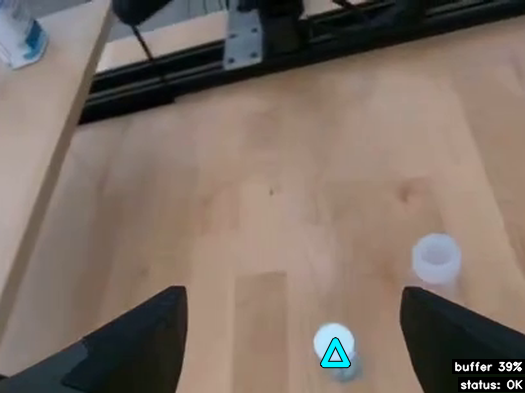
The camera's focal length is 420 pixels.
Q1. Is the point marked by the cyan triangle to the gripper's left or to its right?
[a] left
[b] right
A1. b

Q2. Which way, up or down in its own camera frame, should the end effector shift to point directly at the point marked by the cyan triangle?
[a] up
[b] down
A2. b

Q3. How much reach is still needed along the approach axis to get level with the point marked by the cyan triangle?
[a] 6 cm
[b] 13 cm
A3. b

